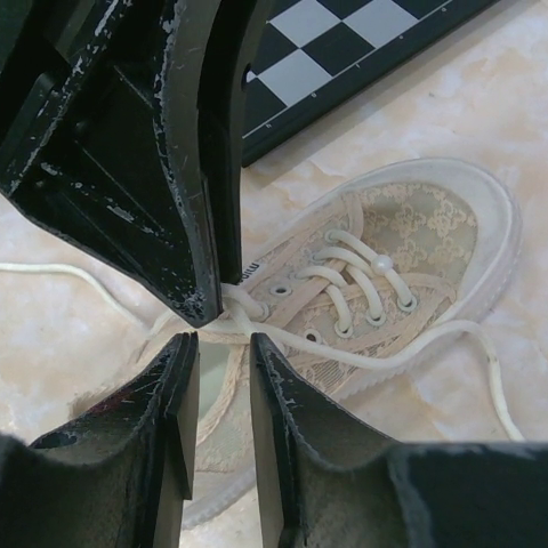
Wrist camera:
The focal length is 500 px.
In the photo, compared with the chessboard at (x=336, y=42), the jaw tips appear lower.
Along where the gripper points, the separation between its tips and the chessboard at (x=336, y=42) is 10 in.
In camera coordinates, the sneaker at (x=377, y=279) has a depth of 9 in.
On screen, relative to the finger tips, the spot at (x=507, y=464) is lower.
